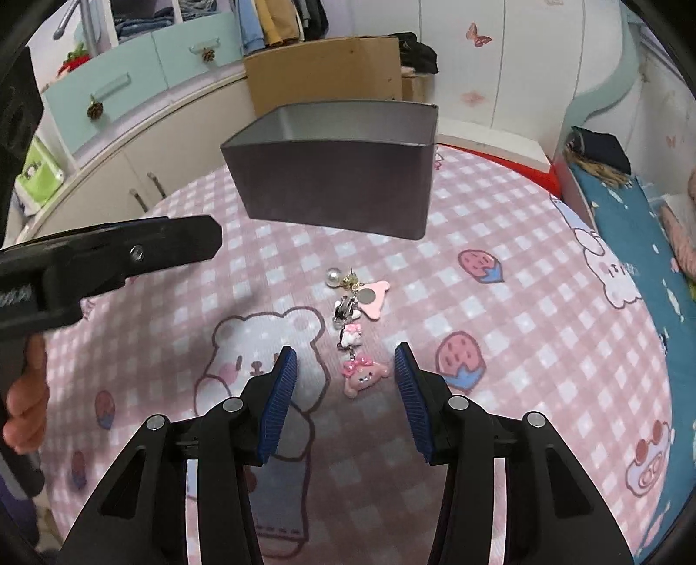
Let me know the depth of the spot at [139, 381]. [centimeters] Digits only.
13.3
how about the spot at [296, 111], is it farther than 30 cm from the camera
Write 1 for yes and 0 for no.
0
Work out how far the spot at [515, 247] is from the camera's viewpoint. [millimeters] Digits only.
163
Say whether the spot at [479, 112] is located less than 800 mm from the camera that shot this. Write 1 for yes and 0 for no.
0
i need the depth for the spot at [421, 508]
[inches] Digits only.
3.3
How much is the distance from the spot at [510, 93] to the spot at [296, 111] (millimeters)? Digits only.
1353
